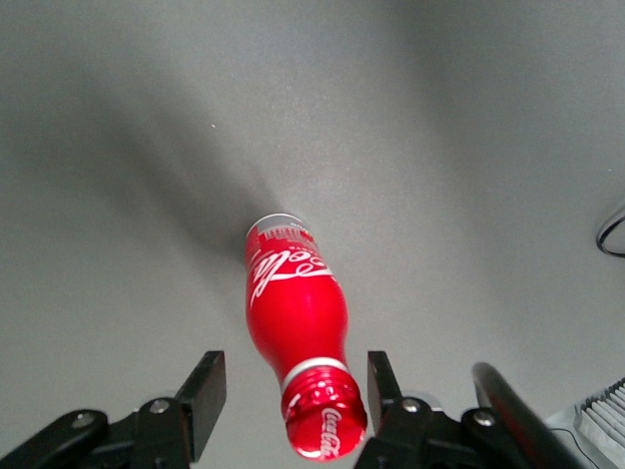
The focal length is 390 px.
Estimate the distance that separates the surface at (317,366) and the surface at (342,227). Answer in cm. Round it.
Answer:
roughly 16 cm
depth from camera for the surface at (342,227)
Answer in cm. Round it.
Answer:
roughly 29 cm
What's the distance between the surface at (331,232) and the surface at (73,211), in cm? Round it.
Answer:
roughly 18 cm
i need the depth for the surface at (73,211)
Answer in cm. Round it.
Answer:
roughly 25 cm
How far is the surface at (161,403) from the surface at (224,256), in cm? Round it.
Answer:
roughly 18 cm
